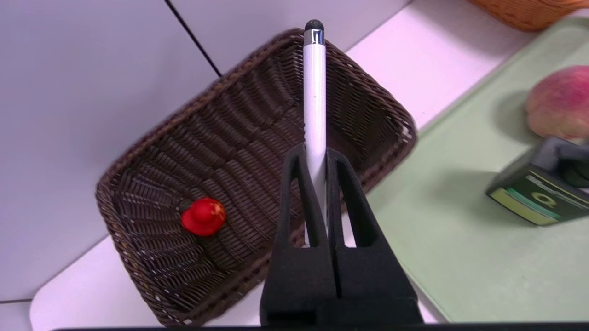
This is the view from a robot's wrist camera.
Can you tell me whether the white pen at pixel (314, 82) or the dark green pump bottle at pixel (534, 193) is closer to the camera?
The nearer one is the white pen.
Let me know the depth of the spot at pixel (258, 77). Round it.
About 35 centimetres from the camera.
Is the spot at pixel (279, 111) at a shallower depth than the spot at pixel (322, 99)?
nope
